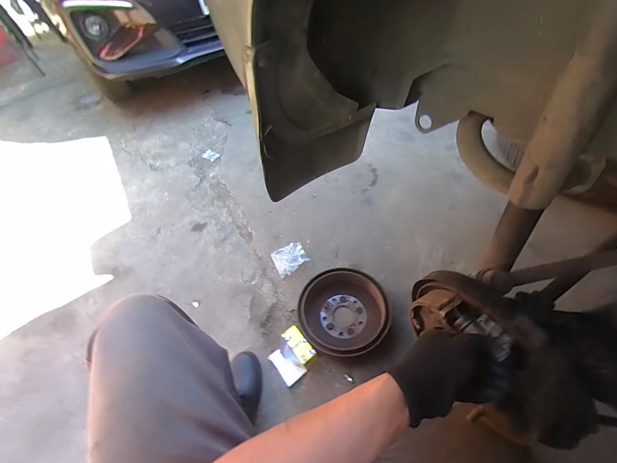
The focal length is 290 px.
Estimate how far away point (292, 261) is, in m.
1.011
